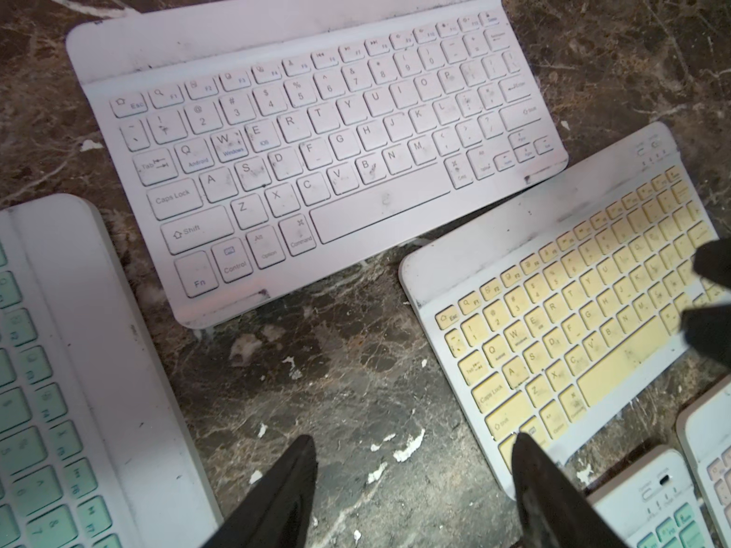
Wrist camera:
[INFO] jaws-to-lengthwise mint keypad at (52,507) translation: left by 15.1cm, then down by 5.4cm, then forward by 1.4cm
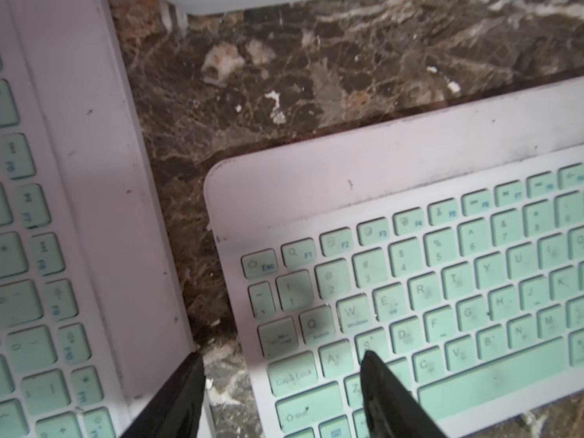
[INFO] jaws-to-lengthwise mint keypad at (492,279) translation: right by 10.2cm, then up by 0.5cm, then forward by 3.8cm
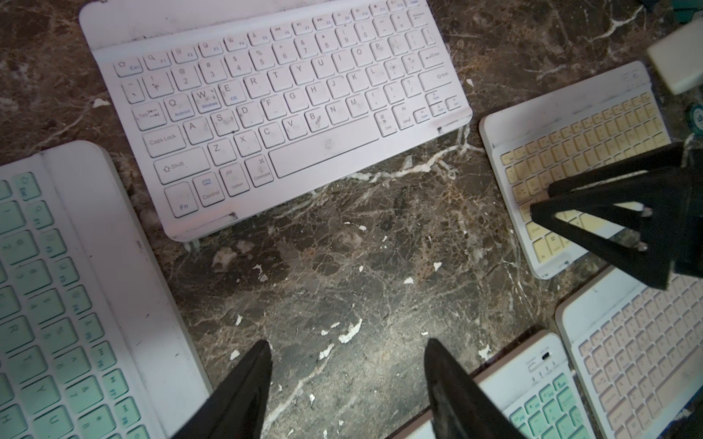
[INFO] jaws-to-lengthwise mint keypad at (64,389) translation: left by 15.4cm, then down by 5.4cm, then forward by 1.7cm
